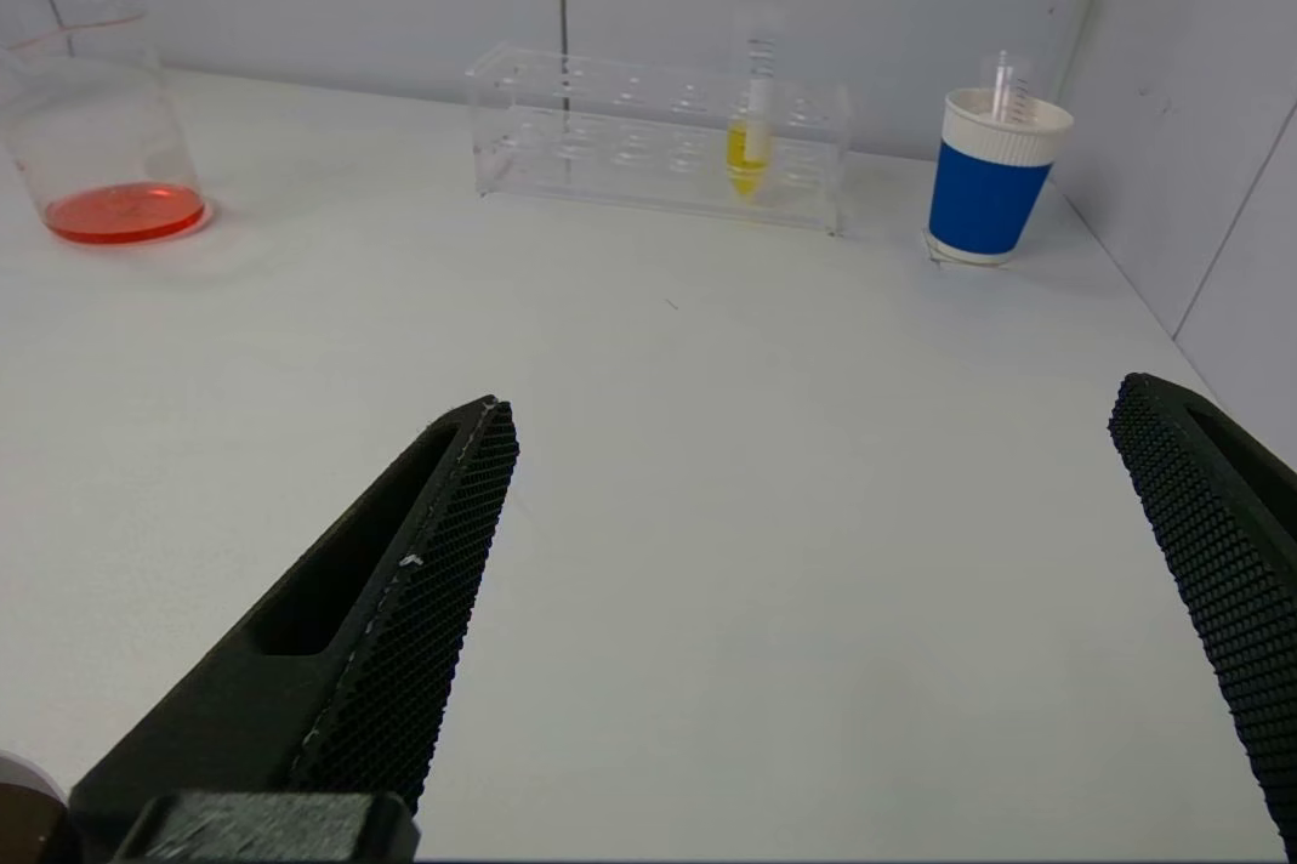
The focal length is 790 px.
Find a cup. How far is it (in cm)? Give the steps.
Position in the image: (996, 153)
Edges: (977, 262), (1007, 121)
Apparent size = √((1007 - 977)² + (262 - 121)²) = 144 px
Physical size ≈ 8.8 cm
Distance from the camera = focal length × physical size / apparent size = 790 × 8.8 / 144 = 48.3 cm
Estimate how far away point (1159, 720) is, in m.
0.256
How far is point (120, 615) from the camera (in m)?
0.242
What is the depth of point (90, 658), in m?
0.229
